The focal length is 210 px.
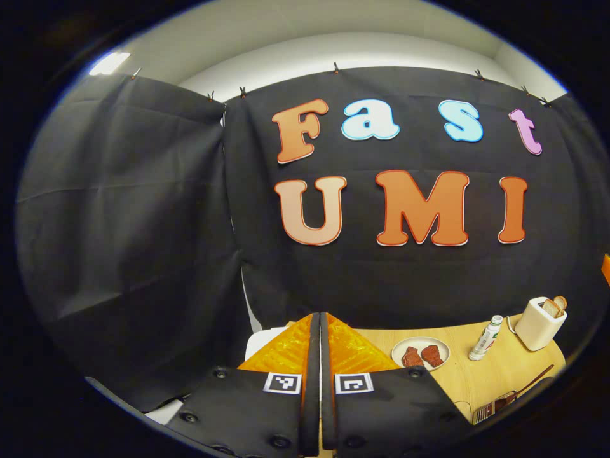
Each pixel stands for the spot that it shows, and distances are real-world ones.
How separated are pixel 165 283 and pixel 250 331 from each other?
692 millimetres

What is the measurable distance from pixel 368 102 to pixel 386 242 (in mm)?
653

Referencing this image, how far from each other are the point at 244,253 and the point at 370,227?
65.1 cm

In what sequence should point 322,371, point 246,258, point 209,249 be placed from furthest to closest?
point 246,258
point 209,249
point 322,371

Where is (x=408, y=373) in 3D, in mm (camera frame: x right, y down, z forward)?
(42, 69, 56)

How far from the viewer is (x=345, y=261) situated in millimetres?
797

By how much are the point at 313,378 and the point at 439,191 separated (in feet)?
2.400

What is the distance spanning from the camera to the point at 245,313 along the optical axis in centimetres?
105.1

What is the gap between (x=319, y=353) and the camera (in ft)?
0.297

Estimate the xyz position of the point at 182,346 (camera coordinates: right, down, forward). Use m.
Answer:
(-0.525, 0.550, 0.593)

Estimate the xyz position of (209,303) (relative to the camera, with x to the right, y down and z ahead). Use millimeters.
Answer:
(-447, 384, 808)

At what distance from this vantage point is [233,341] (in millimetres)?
909

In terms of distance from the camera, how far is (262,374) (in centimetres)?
6.4

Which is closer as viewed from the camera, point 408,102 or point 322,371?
point 322,371

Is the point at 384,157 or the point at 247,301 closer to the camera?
the point at 384,157

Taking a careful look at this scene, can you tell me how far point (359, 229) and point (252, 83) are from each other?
3.591 feet

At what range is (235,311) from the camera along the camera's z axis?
38.16 inches

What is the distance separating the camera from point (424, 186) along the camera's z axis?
609mm

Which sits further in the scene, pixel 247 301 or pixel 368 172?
pixel 247 301

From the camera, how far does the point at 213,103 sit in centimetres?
86.9

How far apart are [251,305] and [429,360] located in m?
0.961

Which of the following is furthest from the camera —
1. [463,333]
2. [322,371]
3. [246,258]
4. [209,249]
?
[246,258]

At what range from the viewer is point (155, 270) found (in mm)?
574
